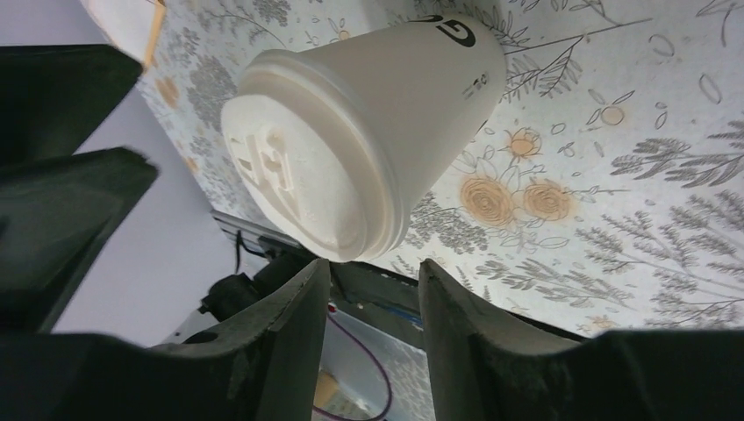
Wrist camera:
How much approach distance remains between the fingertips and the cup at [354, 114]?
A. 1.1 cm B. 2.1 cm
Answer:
B.
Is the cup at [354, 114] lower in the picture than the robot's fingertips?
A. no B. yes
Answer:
A.
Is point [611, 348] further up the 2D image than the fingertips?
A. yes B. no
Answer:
B.
